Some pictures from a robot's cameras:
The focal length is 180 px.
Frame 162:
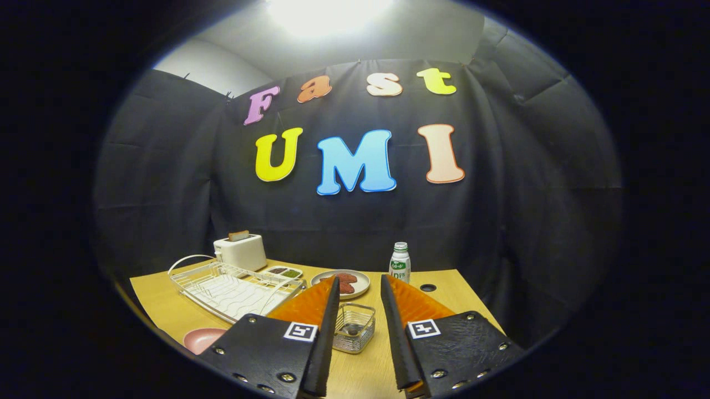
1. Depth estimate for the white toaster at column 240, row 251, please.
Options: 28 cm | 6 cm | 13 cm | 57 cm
57 cm
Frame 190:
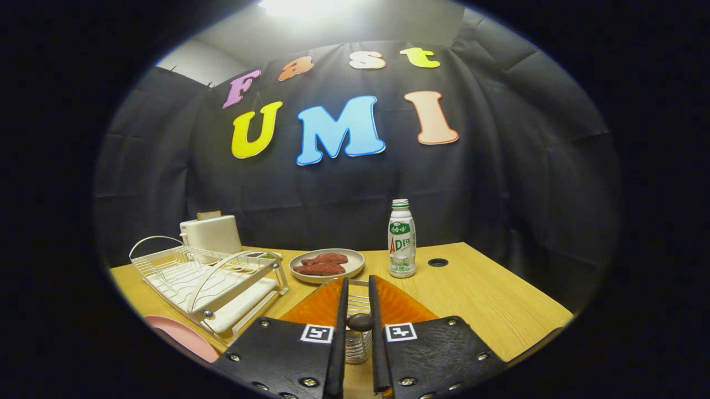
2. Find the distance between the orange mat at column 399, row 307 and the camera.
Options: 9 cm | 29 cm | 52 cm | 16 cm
9 cm
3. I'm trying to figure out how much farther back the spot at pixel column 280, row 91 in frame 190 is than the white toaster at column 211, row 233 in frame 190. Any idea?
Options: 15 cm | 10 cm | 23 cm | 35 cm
23 cm
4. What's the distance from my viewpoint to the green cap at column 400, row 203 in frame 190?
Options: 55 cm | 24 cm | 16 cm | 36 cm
36 cm
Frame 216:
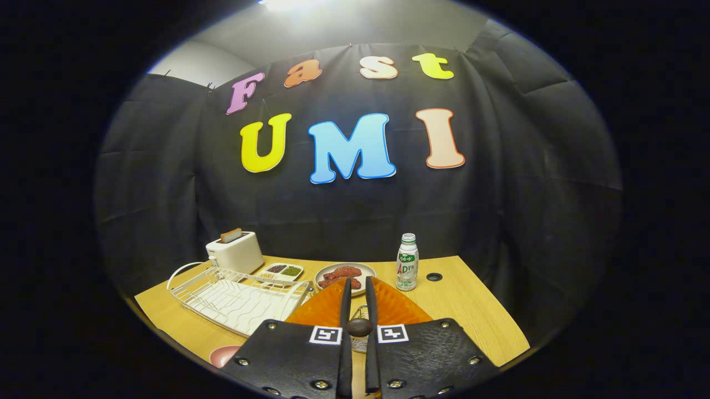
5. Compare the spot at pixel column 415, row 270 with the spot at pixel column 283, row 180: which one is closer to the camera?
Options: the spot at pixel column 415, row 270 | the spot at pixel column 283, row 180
the spot at pixel column 415, row 270
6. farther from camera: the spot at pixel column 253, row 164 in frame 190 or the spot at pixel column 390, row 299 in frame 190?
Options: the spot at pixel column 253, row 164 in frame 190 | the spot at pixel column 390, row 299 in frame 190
the spot at pixel column 253, row 164 in frame 190
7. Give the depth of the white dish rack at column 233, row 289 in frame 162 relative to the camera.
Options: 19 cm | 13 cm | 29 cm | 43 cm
43 cm
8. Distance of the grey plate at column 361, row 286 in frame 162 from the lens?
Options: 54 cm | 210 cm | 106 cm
54 cm
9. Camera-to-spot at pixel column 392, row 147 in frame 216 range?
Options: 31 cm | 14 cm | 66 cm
66 cm
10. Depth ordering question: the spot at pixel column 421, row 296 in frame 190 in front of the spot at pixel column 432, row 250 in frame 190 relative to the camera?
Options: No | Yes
Yes
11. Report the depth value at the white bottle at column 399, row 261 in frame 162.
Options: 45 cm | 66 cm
45 cm
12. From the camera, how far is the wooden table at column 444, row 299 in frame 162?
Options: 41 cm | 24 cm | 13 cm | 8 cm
41 cm
